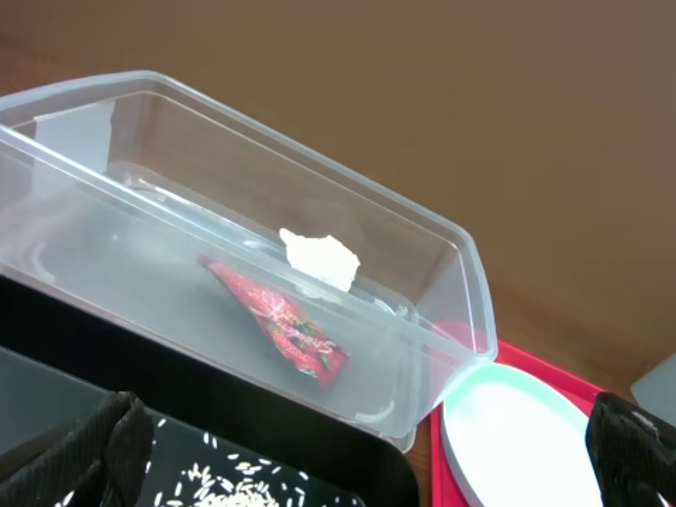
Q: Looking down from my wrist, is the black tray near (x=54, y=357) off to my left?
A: Yes
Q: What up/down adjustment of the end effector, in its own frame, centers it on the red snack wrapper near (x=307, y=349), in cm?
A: 10.5 centimeters down
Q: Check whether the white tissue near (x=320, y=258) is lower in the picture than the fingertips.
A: No
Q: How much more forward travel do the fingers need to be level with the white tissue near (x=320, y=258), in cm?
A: 26.6 centimeters
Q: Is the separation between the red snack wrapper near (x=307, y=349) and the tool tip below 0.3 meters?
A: Yes
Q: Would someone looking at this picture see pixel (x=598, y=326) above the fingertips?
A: Yes
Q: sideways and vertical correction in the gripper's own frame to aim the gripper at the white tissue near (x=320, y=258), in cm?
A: 4.1 centimeters to the left, 9.6 centimeters down
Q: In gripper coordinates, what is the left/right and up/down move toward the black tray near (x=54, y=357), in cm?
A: 17.1 centimeters to the left, 8.5 centimeters down
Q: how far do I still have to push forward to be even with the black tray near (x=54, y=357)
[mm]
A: 124 millimeters
